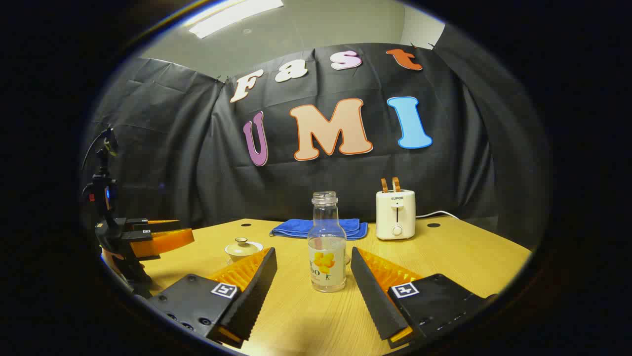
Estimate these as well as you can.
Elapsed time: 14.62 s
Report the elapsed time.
14.62 s

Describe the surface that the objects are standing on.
a light wooden table

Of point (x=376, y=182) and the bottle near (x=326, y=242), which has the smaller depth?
The bottle near (x=326, y=242).

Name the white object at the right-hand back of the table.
a toaster

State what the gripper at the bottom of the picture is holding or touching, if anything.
It doesn't appear to be holding anything; its jaws are open on either side of a clear bottle.

